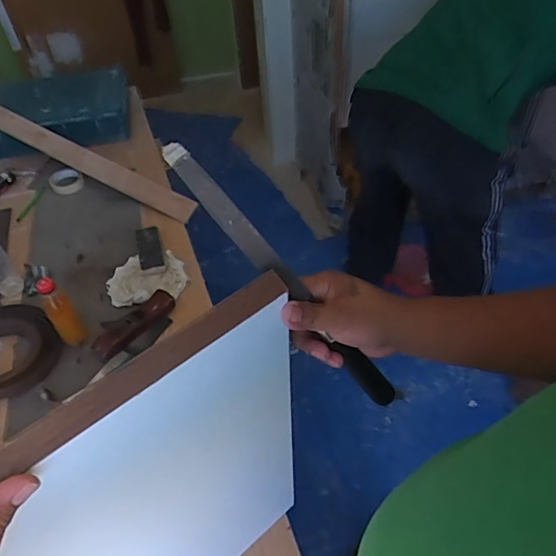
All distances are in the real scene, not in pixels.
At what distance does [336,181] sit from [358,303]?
1.489m

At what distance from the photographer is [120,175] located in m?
1.340

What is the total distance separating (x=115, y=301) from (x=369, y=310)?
2.695ft

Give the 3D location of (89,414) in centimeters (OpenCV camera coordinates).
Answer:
(-12.4, 9.0, 31.7)

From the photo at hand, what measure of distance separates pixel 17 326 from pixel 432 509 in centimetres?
97.8

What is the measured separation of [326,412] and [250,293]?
45.63 inches

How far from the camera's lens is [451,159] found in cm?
115.0

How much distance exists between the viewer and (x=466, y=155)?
1.136m

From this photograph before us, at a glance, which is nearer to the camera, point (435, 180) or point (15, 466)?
point (15, 466)

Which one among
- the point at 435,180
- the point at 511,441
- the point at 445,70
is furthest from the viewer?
the point at 435,180

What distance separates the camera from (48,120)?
1.539 meters

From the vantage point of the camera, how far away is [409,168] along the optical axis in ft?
3.823

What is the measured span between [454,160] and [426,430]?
81.0 cm

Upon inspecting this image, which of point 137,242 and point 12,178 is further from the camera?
point 12,178

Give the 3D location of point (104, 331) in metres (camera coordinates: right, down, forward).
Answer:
(-0.357, 0.110, 0.991)

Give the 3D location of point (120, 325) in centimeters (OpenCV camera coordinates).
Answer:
(-32.8, 9.9, 100.4)

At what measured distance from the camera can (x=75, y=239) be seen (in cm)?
126.2

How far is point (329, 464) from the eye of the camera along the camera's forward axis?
4.595 ft

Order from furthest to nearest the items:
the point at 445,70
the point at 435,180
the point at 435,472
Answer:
the point at 435,180 > the point at 445,70 > the point at 435,472

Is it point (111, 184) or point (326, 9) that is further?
point (326, 9)

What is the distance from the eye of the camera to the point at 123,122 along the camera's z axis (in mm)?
1556

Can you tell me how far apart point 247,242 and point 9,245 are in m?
1.114

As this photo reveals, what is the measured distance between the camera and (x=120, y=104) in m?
1.574
